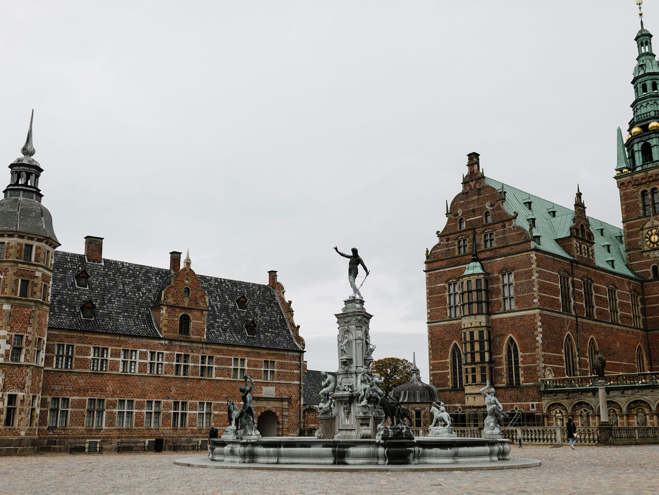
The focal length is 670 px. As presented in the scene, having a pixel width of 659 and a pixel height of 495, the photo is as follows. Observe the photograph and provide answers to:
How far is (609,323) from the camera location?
159 ft

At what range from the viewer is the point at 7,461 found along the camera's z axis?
1030 inches

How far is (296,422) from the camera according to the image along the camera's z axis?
43.7m

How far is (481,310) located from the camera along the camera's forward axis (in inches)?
1773

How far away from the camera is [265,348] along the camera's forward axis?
43.6 m

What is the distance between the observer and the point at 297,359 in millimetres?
45336

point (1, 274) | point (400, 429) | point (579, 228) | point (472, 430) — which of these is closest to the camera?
point (400, 429)

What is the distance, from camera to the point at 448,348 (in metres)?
47.4

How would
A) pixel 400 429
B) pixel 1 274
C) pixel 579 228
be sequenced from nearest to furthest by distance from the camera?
1. pixel 400 429
2. pixel 1 274
3. pixel 579 228

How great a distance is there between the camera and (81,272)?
3916cm

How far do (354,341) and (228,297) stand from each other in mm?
23343

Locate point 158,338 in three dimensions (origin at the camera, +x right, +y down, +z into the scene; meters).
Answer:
(-10.00, 5.31, 39.38)

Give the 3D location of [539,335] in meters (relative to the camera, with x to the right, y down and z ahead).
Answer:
(13.35, 5.62, 42.35)

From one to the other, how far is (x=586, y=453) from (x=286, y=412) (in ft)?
72.2

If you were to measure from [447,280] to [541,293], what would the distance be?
7.20 meters

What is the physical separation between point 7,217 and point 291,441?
2137 centimetres

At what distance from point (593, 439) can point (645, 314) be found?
79.0 ft

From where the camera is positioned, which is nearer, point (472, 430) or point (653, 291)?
point (472, 430)

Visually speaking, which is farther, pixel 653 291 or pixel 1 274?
pixel 653 291

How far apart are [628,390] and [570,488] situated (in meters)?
29.3

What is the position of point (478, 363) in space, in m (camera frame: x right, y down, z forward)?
(9.85, 7.61, 43.96)

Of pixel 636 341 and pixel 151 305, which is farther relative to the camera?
pixel 636 341

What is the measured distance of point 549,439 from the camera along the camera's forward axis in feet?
110
